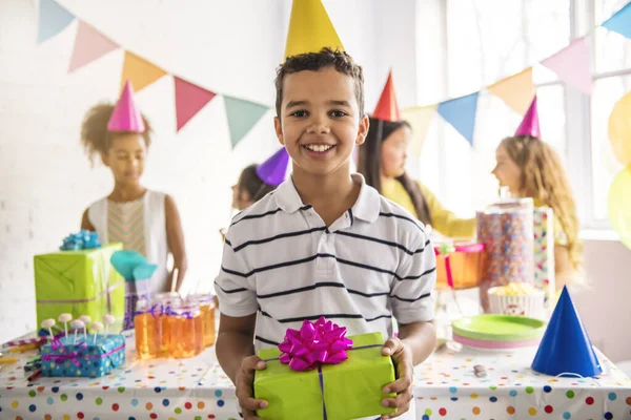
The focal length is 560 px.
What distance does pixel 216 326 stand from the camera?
48.8 inches

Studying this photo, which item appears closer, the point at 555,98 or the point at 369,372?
the point at 369,372

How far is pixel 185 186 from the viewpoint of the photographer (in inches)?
95.3

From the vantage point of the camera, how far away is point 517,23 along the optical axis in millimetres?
2725

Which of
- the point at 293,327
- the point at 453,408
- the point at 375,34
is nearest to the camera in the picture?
the point at 293,327

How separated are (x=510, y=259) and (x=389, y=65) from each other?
1.87 metres

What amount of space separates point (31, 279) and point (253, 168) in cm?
71

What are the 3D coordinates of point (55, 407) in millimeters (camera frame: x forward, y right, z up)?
(907, -420, -320)

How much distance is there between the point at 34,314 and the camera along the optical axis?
1.62 metres

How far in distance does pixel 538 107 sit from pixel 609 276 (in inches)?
34.6

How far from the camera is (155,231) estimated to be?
1641 millimetres

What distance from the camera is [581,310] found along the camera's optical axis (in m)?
2.35

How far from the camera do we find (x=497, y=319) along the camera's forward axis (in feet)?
3.75

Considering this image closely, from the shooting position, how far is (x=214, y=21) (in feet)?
8.40

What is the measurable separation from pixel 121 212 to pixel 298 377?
117 centimetres

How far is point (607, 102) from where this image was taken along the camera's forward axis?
8.27ft

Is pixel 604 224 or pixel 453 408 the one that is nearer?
pixel 453 408

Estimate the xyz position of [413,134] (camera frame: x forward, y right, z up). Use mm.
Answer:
(1939, 340, 260)

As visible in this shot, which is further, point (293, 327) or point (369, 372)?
point (293, 327)

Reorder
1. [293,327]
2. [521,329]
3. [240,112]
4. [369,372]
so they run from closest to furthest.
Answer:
[369,372] → [293,327] → [521,329] → [240,112]

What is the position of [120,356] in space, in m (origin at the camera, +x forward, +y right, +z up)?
(1.00, -0.35, -0.26)

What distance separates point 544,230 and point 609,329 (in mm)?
1348

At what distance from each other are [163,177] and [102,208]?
26.3 inches
